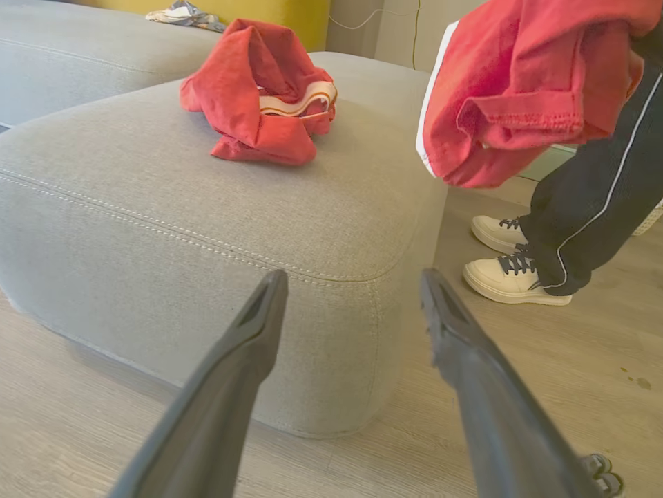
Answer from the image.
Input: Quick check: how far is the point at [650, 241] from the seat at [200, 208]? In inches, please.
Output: 58.3
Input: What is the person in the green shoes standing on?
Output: The floor, but the shoes are off-white.
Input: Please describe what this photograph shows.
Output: Two gripper fingers point towards a light grey upholstered seat with a crumpled red cloth item on it, while another red cloth item hangs at the upper right near a person in dark trousers and off-white shoes.
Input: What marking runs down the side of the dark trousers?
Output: A thin white stripe.
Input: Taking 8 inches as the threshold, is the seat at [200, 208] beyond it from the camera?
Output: Yep.
